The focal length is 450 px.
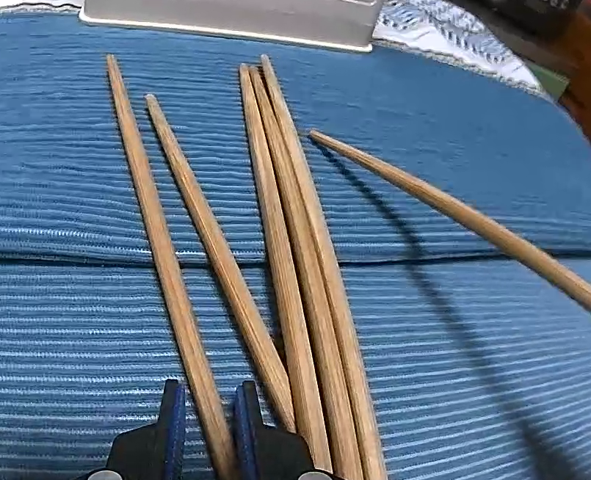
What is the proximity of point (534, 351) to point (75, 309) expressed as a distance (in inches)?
7.30

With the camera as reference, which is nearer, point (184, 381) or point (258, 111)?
point (184, 381)

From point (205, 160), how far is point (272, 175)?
1.07 inches

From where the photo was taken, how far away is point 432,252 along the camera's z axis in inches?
7.23

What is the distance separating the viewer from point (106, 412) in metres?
0.112

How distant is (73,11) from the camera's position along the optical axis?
0.235 meters

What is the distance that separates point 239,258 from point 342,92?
0.136 m

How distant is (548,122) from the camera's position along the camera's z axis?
0.334 meters

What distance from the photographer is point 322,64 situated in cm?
26.0

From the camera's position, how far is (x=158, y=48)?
0.737 feet

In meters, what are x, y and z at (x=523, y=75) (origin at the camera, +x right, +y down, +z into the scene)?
(0.234, -0.166, 0.393)

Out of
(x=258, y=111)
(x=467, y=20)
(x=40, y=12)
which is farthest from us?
(x=467, y=20)

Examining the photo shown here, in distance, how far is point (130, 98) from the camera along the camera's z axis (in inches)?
7.44

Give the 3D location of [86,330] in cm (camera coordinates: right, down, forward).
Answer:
(-6.2, 2.7, 12.4)

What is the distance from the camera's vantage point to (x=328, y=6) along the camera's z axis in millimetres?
256

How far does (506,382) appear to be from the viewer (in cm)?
16.3

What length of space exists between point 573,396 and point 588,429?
18 mm

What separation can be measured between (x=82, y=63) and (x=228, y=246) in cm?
13.2

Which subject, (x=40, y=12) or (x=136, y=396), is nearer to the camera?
(x=136, y=396)

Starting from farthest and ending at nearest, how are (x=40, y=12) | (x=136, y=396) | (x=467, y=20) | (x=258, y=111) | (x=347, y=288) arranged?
(x=467, y=20)
(x=40, y=12)
(x=258, y=111)
(x=347, y=288)
(x=136, y=396)

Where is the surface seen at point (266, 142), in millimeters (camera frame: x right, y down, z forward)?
(-11, -41, 185)

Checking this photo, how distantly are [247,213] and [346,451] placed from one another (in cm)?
8.9

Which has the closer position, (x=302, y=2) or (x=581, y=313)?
(x=581, y=313)
